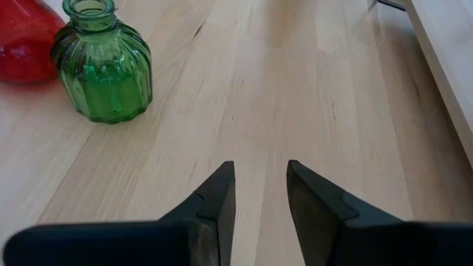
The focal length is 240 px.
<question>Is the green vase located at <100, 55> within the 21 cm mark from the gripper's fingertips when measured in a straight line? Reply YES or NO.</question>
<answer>YES</answer>
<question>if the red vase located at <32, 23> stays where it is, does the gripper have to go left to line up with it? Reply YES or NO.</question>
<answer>YES</answer>
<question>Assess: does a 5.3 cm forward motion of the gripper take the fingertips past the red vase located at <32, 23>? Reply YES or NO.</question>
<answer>NO</answer>
